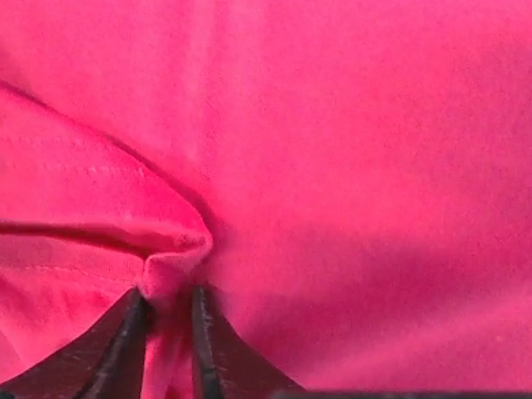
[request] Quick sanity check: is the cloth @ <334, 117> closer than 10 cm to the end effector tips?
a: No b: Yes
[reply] b
